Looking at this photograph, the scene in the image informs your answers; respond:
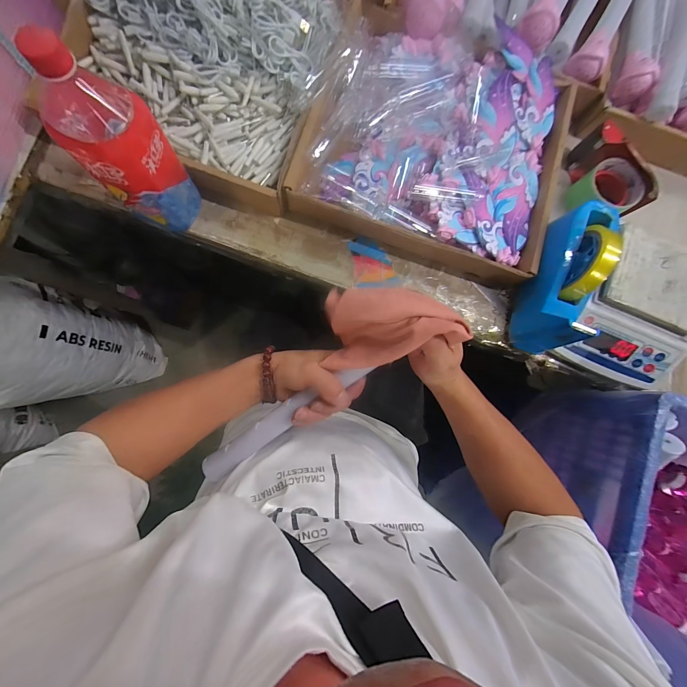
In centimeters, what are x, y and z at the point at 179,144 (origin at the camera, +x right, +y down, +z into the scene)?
(-23.7, -28.8, 42.8)

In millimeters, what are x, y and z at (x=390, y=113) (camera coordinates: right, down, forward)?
(69, -336, 432)

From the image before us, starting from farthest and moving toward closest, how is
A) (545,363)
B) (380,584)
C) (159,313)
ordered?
(159,313) → (545,363) → (380,584)

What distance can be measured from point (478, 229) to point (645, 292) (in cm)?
24.8

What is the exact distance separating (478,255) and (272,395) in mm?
346

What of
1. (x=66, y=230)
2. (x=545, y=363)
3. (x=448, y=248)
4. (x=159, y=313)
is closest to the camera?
(x=448, y=248)

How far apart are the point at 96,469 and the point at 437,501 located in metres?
0.661

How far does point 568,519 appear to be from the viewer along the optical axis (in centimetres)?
30.1

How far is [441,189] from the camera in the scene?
1.380ft

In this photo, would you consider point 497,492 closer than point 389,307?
No

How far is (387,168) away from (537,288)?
28.2 centimetres

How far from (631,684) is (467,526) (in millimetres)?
512

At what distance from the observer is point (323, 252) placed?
45.4 centimetres

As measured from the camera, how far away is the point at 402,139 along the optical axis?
1.418ft

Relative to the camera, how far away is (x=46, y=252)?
0.699 meters

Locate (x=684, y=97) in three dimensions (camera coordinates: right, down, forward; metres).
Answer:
(0.556, -0.401, 0.482)

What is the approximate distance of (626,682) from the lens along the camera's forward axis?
0.563ft

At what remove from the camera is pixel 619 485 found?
393 millimetres

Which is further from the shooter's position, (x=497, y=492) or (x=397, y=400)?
(x=397, y=400)

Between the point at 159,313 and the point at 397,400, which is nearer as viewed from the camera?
the point at 397,400

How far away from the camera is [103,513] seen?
20.8cm

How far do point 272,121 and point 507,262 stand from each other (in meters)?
0.420

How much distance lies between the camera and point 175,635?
14.9 centimetres
